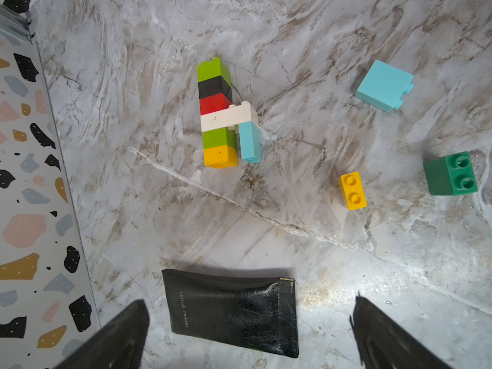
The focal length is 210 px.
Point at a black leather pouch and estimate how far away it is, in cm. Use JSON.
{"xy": [240, 311], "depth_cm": 25.0}
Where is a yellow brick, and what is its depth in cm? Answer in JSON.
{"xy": [350, 182], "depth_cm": 19.6}
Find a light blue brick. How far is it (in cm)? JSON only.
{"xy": [385, 83], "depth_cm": 20.7}
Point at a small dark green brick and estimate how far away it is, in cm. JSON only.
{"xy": [449, 171], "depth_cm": 17.4}
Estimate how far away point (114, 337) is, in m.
0.07
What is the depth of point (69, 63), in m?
0.38
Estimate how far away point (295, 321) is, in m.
0.24
